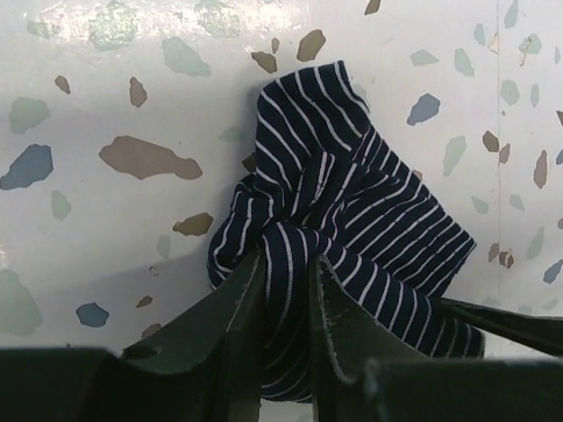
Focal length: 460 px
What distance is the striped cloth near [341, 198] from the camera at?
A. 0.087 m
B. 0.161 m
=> B
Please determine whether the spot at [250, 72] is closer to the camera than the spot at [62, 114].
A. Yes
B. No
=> B
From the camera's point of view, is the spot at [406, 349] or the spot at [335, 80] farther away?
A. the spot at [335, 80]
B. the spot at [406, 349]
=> A
